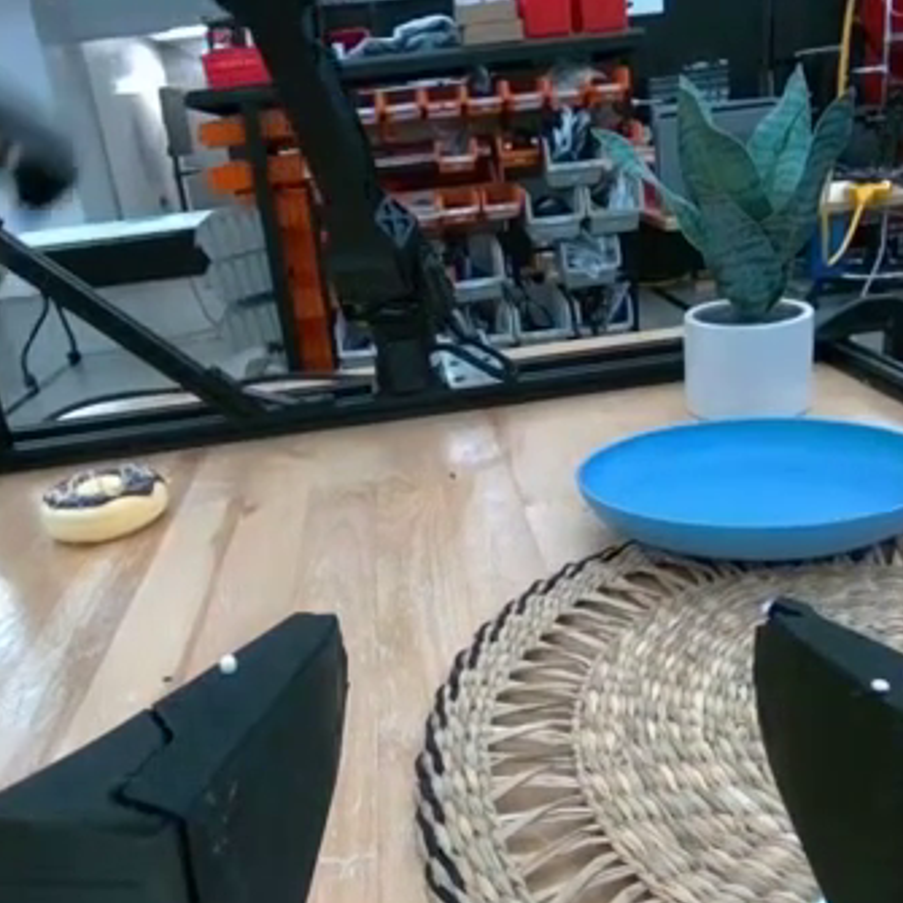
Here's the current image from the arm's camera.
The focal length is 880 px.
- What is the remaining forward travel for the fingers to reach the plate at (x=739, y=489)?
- 38.7 centimeters more.
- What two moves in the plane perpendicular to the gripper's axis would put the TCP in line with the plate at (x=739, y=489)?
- Move 15.0 centimeters to the right and 12.7 centimeters down.
